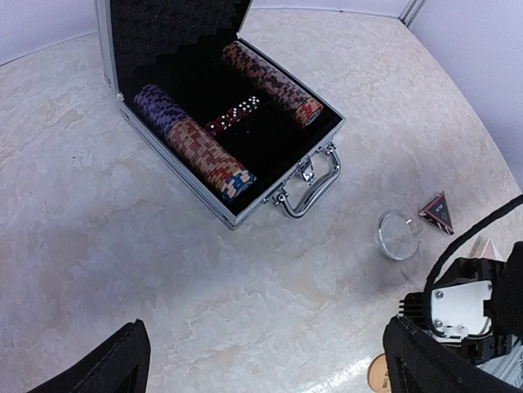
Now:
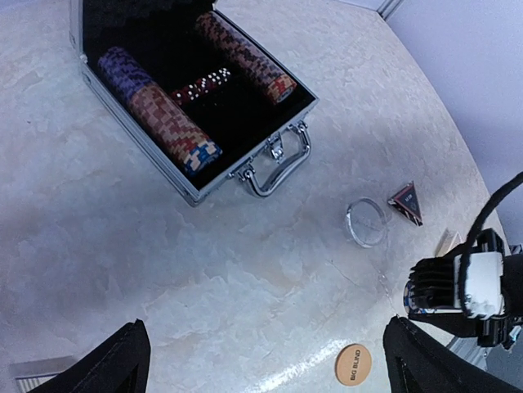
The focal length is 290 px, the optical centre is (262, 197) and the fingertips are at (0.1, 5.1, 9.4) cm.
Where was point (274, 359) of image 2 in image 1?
[309, 368]
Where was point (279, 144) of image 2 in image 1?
[309, 167]
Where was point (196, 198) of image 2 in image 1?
[234, 223]
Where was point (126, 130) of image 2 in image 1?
[165, 162]
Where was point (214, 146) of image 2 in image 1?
[248, 174]
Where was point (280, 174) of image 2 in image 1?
[312, 195]
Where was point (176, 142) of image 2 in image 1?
[213, 173]
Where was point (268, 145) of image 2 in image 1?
[299, 169]
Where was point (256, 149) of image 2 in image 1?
[287, 173]
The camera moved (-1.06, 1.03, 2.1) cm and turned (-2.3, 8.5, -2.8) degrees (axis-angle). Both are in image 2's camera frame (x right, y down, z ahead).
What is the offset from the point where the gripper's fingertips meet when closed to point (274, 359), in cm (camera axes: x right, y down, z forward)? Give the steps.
Same point in image 1: (309, 368)
Lens distortion: too large to triangulate
Depth ~ 24.6 cm
Right of the camera ~ 1.1 cm
Down from the camera ~ 15.4 cm
From the fingertips = (right, down, depth) - fingertips = (1.1, 15.4, 24.6) - (0.1, 5.1, 9.4) = (1.0, 10.3, 15.2) cm
Between the fingers? no
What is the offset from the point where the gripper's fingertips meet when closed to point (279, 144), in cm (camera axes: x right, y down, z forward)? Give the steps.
Same point in image 1: (309, 167)
Lens distortion: small
With the camera's turn undone = (309, 167) rotated by (2.3, -8.5, 2.8) degrees = (267, 157)
Disparity in y = 157 - 144 = 13 px
Pixels from centre = 157 - 197 = -40 px
Depth = (focal length * move down - pixels from centre * move ahead) / disparity = (290 * 1.03 - (-40) * 2.1) / 13 = (298.7 - (-84)) / 13 = 382.7 / 13 = 29.4 cm
Right of the camera = (x - centre x) * depth / focal length = (279 - 262) * 29.4 / 290 = 1.7 cm
Down from the camera = (y - centre y) * depth / focal length = (144 - 197) * 29.4 / 290 = -5.4 cm
From the fingertips = (right, down, depth) - fingertips = (1.7, -5.4, 29.4) - (0.1, 5.1, 9.4) = (1.6, -10.5, 20.0) cm
Between the fingers? no
